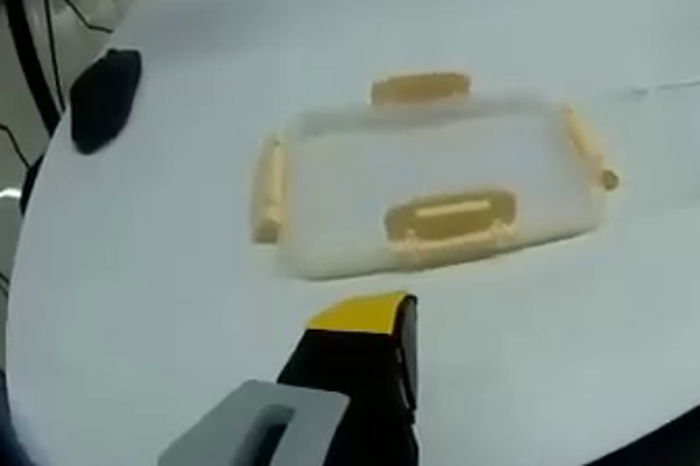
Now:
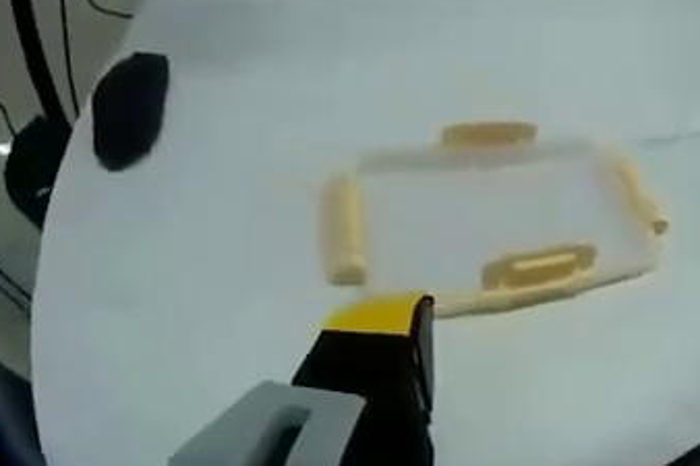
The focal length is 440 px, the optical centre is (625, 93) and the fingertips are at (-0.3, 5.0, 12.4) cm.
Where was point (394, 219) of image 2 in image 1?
[320, 178]
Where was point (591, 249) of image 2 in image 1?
[509, 198]
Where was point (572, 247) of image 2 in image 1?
[484, 193]
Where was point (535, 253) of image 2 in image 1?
[441, 198]
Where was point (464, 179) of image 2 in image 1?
[398, 138]
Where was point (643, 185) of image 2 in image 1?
[589, 137]
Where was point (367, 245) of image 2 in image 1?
[288, 202]
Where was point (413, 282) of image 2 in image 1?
[328, 239]
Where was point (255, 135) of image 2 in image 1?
[209, 111]
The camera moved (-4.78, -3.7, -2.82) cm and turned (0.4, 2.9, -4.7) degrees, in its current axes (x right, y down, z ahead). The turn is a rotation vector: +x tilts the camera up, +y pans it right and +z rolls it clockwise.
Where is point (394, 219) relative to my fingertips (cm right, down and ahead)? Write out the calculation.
In image 1: (320, 178)
Lens distortion: too large to triangulate
Estimated depth: about 21.3 cm
Right of the camera: about -12.8 cm
Down from the camera: about 7.0 cm
Offset = (right, down, depth) - fingertips = (-12.8, 7.0, 21.3) - (-0.3, 5.0, 12.4) = (-12.5, 2.0, 8.9) cm
Would closing now pinch that exact spot? no
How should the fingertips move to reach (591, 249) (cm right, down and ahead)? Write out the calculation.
In image 1: (509, 198)
Lens distortion: small
Corrected for the turn = (509, 198) rotated by (-0.4, -2.9, 4.7) degrees = (476, 192)
Parallax in x = 476 - 591 = -115 px
Pixels from centre = 476 - 625 = -149 px
Depth = (focal length * move right - pixels from centre * move ahead) / parallax = (440 * (-4.78) - (-149) * (-2.82)) / (-115) = (-2103.2 - 420.18) / (-115) = -2523.38 / (-115) = 21.9 cm
Right of the camera: about -1.8 cm
Down from the camera: about 8.1 cm
Offset = (right, down, depth) - fingertips = (-1.8, 8.1, 21.9) - (-0.3, 5.0, 12.4) = (-1.5, 3.1, 9.5) cm
Would closing now pinch that exact spot? no
